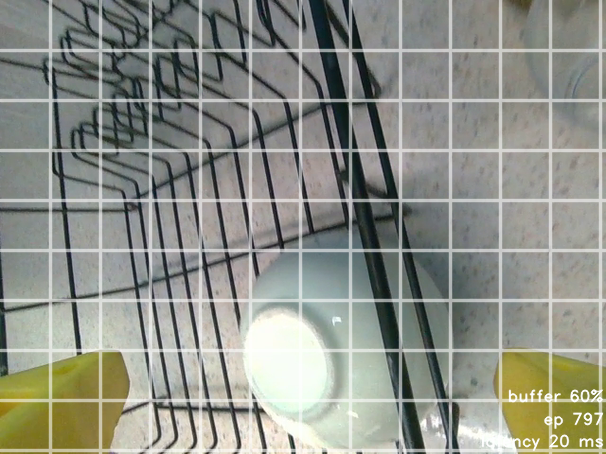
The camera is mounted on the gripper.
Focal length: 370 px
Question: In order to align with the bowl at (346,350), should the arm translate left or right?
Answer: Right

